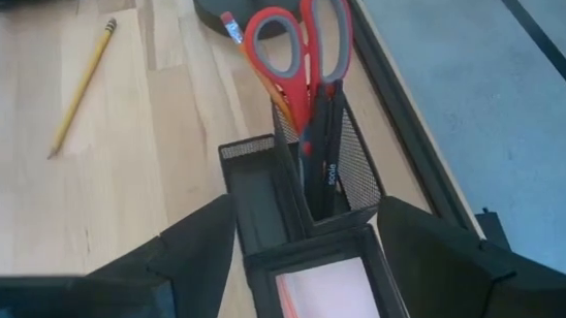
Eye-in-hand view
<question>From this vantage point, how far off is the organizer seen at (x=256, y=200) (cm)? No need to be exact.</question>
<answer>The organizer seen at (x=256, y=200) sits about 31 centimeters away.</answer>
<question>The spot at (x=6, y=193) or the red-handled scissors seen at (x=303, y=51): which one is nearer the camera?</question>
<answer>That's the red-handled scissors seen at (x=303, y=51).</answer>
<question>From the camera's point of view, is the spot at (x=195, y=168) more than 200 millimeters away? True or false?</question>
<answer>True</answer>
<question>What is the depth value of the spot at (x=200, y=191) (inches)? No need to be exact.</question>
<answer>Estimated at 12 inches.</answer>
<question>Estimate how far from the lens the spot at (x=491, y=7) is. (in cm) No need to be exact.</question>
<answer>It's about 154 centimeters away.</answer>
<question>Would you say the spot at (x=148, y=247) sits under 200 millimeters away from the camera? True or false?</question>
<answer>True</answer>
